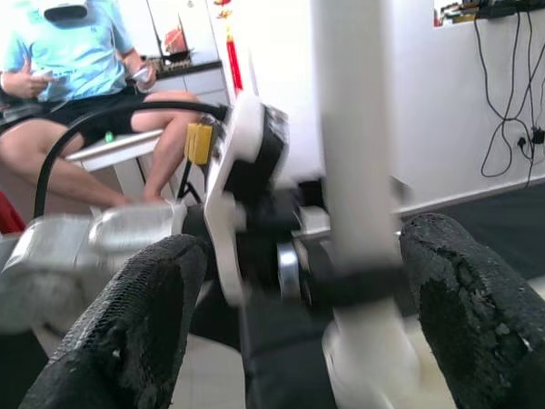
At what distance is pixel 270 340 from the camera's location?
30.2cm

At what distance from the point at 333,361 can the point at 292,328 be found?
8.5 cm

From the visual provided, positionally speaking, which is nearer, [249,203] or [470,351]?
[470,351]

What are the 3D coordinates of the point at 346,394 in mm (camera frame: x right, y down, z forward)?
(44, 113, 221)

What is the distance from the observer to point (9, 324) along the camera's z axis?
9.22 inches

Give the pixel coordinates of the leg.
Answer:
(356, 169)

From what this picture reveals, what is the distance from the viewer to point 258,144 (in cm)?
17.3

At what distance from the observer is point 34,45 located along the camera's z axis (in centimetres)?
105.8

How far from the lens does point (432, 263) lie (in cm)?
7.9

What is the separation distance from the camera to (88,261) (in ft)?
0.725

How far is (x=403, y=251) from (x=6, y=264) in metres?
0.238

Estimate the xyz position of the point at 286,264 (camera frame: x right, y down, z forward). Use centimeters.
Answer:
(0.7, 3.0, 18.5)

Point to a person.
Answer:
(71,49)

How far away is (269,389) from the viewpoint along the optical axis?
0.869 ft

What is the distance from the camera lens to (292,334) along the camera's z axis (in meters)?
0.305

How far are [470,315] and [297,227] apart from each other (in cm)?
12.5

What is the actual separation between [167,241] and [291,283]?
0.105 meters

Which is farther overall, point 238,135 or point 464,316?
point 238,135

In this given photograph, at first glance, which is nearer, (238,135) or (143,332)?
(143,332)
